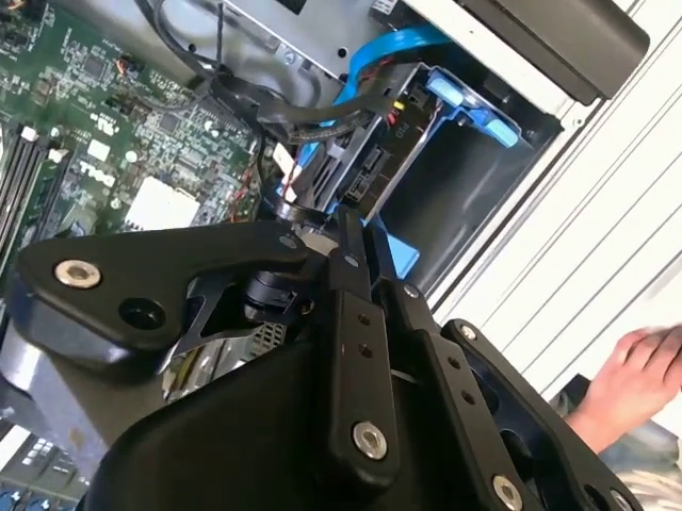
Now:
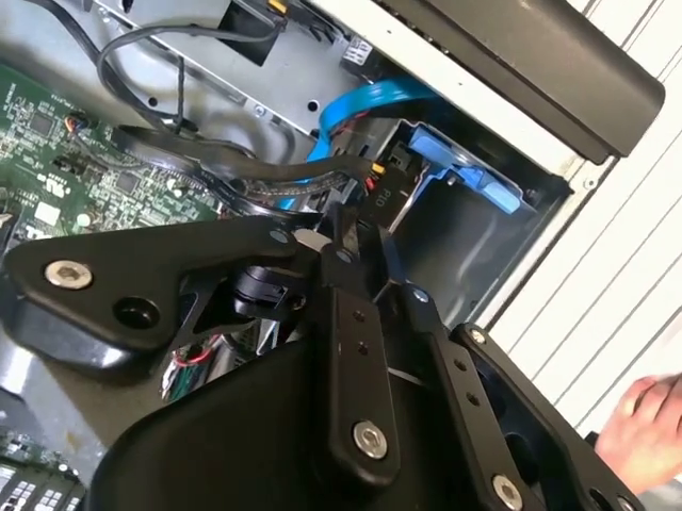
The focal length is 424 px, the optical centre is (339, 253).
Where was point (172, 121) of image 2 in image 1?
[210, 67]
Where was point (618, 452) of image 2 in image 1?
[607, 398]
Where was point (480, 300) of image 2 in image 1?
[479, 224]
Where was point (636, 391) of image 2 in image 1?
[629, 342]
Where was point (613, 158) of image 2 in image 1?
[599, 100]
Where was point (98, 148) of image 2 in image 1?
[144, 90]
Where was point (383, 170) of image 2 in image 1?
[403, 107]
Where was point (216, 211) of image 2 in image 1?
[249, 152]
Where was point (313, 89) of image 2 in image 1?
[344, 37]
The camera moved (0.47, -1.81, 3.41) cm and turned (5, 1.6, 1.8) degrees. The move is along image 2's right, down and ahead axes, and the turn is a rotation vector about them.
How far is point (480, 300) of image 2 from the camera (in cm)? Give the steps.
Match in image 1: (479, 224)
Lens distortion: small
Without the rotation = (479, 224) rotated by (-5, -1.6, -1.8) degrees = (465, 257)
Disparity in y = 257 - 300 = -43 px
Pixels from centre = 257 - 253 = 4 px
Depth = (focal length * move down - pixels from centre * move ahead) / disparity = (424 * (-1.81) - 4 * 3.41) / (-43) = (-767.44 - 13.64) / (-43) = -781.08 / (-43) = 18.2 cm
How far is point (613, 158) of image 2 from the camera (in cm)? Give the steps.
Match in image 1: (599, 100)
Lens distortion: small
Without the rotation = (599, 100) rotated by (-5, -1.6, -1.8) degrees = (572, 135)
Disparity in x = 572 - 613 = -41 px
Pixels from centre = 572 - 339 = 233 px
Depth = (focal length * move right - pixels from centre * move ahead) / disparity = (424 * 0.47 - 233 * 3.41) / (-41) = (199.28 - 794.53) / (-41) = -595.25 / (-41) = 14.5 cm
